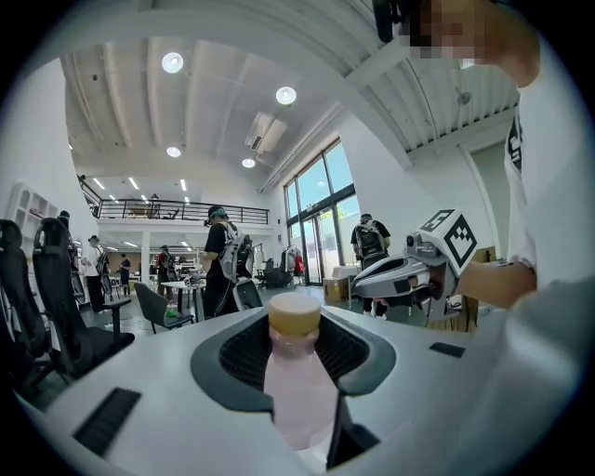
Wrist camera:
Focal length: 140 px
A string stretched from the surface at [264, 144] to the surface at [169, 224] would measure 439 cm.
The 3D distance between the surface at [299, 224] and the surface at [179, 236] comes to 486 cm.
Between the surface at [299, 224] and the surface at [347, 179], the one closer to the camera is the surface at [347, 179].
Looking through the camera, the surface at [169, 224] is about 393 cm away.
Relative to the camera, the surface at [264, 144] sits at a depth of 437 cm.
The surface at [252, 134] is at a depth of 377 cm.
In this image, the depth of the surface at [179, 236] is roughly 471 cm.
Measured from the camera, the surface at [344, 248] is 370 cm away.
